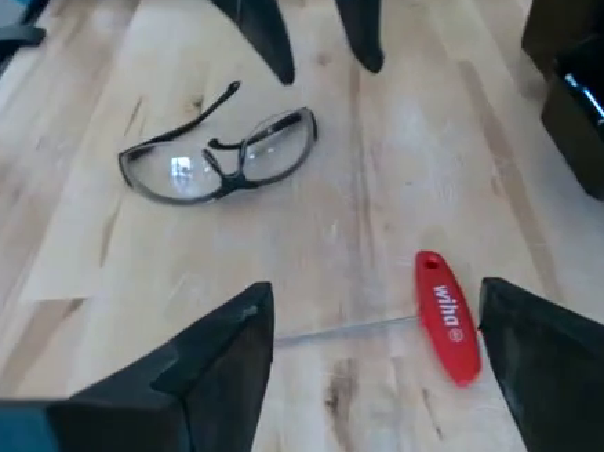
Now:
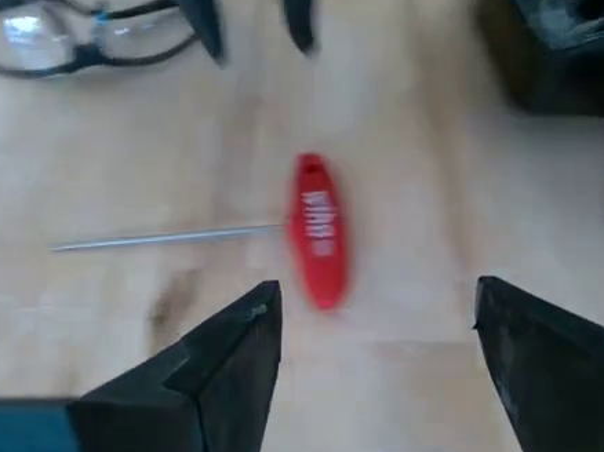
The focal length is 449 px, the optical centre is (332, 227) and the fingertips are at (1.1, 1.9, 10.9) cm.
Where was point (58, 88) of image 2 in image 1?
[212, 212]
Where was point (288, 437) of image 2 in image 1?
out of view
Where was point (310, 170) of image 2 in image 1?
[431, 266]
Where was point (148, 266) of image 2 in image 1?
[314, 357]
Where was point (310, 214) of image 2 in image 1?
[441, 307]
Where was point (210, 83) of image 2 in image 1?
[330, 197]
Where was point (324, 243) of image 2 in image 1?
[456, 330]
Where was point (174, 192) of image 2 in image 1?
[318, 293]
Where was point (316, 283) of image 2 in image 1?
[451, 363]
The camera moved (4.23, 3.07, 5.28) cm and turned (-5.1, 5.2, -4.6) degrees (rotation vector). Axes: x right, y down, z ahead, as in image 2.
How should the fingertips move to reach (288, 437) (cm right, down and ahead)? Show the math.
In image 1: out of view, so can't triangulate
Estimated depth ~ 16.1 cm
Right of the camera = (x - centre x) * depth / focal length = (288 - 332) * 16.1 / 449 = -1.6 cm
Down from the camera = (y - centre y) * depth / focal length = (437 - 227) * 16.1 / 449 = 7.5 cm
Offset = (right, down, depth) - fingertips = (-1.6, 7.5, 16.1) - (1.1, 1.9, 10.9) = (-2.7, 5.6, 5.2) cm
Between the fingers? no
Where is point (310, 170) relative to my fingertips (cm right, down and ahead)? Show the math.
In image 1: (431, 266)
Lens distortion: small
Corrected for the turn = (431, 266) rotated by (5.1, -5.2, 4.6) degrees = (387, 232)
Disparity in x = 387 - 310 = 77 px
Pixels from centre = 387 - 332 = 55 px
Depth = (focal length * move right - pixels from centre * move ahead) / disparity = (449 * 4.23 - 55 * 5.28) / 77 = (1899.27 - 290.4) / 77 = 1608.87 / 77 = 20.9 cm
Right of the camera = (x - centre x) * depth / focal length = (310 - 332) * 20.9 / 449 = -1.0 cm
Down from the camera = (y - centre y) * depth / focal length = (170 - 227) * 20.9 / 449 = -2.7 cm
Offset = (right, down, depth) - fingertips = (-1.0, -2.7, 20.9) - (1.1, 1.9, 10.9) = (-2.1, -4.6, 10.0) cm
Between the fingers? no
